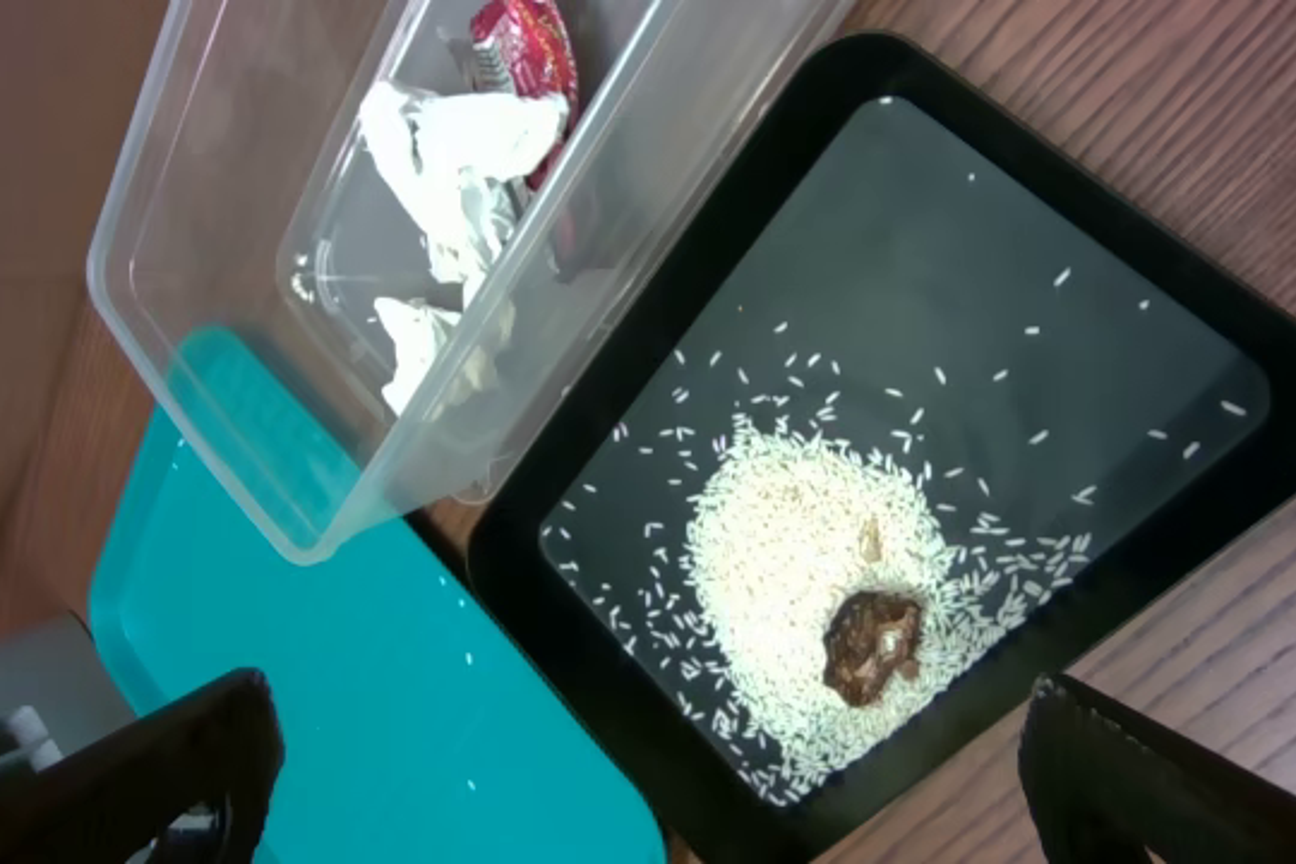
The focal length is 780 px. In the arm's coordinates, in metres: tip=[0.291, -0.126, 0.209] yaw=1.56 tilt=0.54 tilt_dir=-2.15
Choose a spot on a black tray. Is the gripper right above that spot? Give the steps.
Black tray: at (1280, 370)
Spot straight below the gripper: (917, 448)
Error right in the picture ≈ 0.104 m
Error up in the picture ≈ 0.033 m
Picture right, in the arm's axes = (cos(yaw), sin(yaw)) = (cos(1.56), sin(1.56)) = (0.011, 1.000)
Picture up, in the arm's axes = (-sin(yaw), cos(yaw)) = (-1.000, 0.011)
Move = error right × picture right + error up × picture up = 0.104 × (0.011, 1.000) + 0.033 × (-1.000, 0.011) = (-0.032, 0.104) m
Target = tip + move = (0.291, -0.126) + (-0.032, 0.104) = (0.259, -0.022) m
Distance to move = √((-0.032)² + 0.104²) = 0.109 m
Lined up (within 0.02 m)? 0.109 ≥ 0.02, so no
